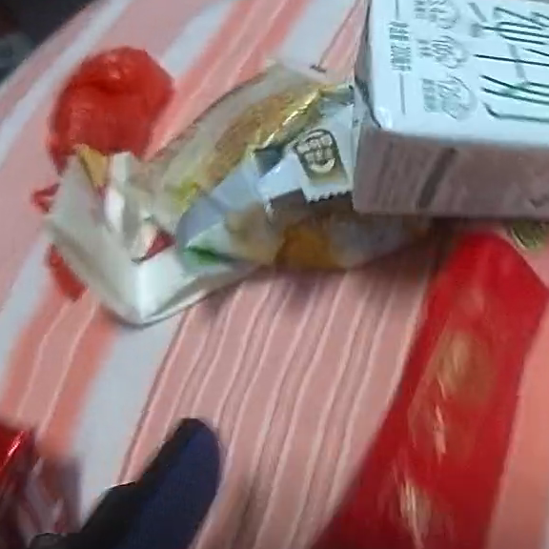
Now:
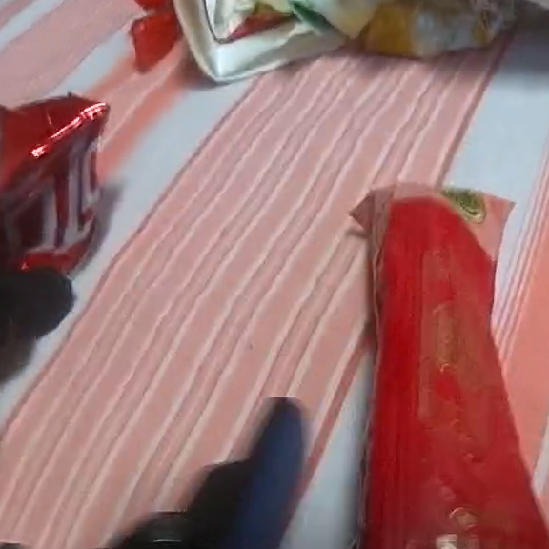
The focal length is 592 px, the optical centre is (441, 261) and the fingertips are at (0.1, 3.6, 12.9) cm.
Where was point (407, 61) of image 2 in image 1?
[336, 276]
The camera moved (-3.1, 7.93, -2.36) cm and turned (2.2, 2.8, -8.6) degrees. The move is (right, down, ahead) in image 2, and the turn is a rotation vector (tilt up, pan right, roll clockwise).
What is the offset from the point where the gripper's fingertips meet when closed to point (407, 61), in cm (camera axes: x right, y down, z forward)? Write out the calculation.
Same point in image 1: (336, 276)
Lens distortion: small
Corrected for the turn = (336, 276) rotated by (-2.2, -2.8, 8.6) degrees = (303, 281)
Parallax in y = 281 - 61 = 220 px
Pixels from centre = 281 - 261 = 20 px
Depth = (focal length · move down - pixels from centre · move ahead) / parallax = (592 · 7.93 - 20 · (-2.36)) / 220 = (4694.56 - (-47.2)) / 220 = 4741.76 / 220 = 21.6 cm
Right of the camera ≈ -1.3 cm
Down from the camera ≈ -7.6 cm
Offset = (right, down, depth) - fingertips = (-1.3, -7.6, 21.6) - (0.1, 3.6, 12.9) = (-1.4, -11.2, 8.7) cm
Between the fingers? no
